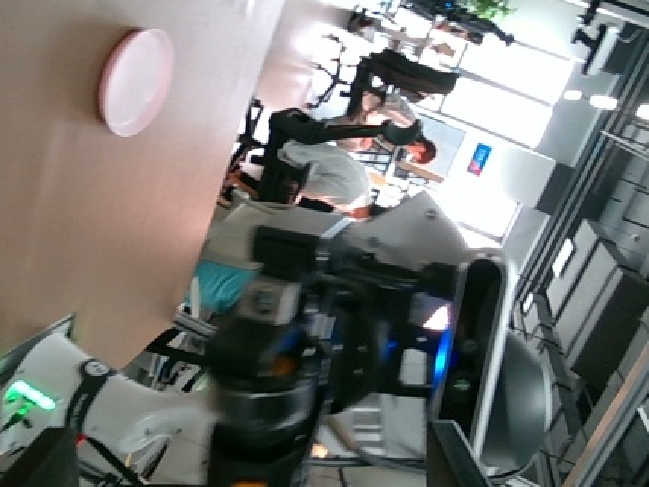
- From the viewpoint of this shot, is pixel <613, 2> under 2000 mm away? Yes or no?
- Yes
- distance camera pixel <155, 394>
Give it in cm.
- 104.5 cm
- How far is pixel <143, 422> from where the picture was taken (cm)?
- 100.7 cm
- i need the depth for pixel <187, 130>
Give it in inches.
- 49.2 in
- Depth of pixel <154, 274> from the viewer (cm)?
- 142.6 cm
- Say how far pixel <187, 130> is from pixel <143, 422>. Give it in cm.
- 60.2 cm
